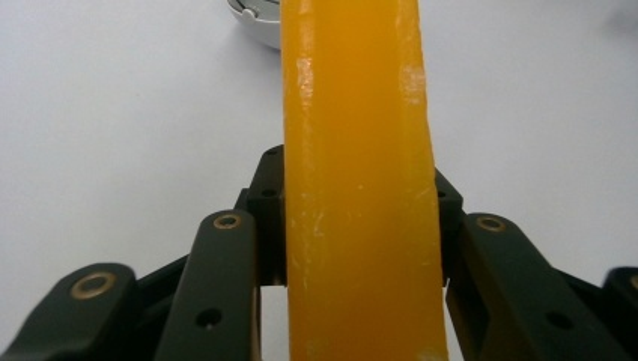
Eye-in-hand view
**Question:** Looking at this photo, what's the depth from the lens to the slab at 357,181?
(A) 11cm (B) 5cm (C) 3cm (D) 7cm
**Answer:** (D) 7cm

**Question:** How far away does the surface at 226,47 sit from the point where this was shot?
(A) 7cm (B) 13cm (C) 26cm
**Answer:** (C) 26cm

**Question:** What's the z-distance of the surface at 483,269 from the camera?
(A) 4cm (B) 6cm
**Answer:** (B) 6cm

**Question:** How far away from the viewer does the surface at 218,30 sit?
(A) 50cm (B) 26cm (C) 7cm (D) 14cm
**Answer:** (B) 26cm

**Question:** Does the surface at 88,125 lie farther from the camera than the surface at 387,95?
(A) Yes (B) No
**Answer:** (A) Yes

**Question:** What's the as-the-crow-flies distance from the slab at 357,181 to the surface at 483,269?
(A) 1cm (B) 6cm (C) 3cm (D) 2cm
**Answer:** (C) 3cm

